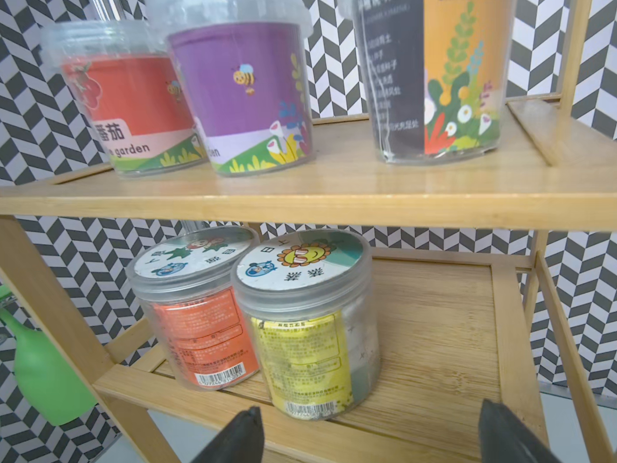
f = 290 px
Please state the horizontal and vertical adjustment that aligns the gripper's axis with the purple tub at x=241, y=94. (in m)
0.046 meters left and 0.087 meters up.
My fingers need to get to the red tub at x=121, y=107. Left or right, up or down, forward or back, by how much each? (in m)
Move 0.120 meters left, 0.081 meters up and 0.101 meters forward.
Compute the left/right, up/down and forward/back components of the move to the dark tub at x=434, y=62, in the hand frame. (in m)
I'd say 0.025 meters right, 0.095 meters up and 0.046 meters forward.
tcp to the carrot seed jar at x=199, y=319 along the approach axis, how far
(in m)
Approximately 0.084 meters.
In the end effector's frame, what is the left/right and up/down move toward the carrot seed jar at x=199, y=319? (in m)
Aligning the claw with the carrot seed jar at x=199, y=319 in the gripper's own frame takes 0.098 meters left and 0.032 meters down.
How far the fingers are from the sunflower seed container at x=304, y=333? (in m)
It measures 0.066 meters.
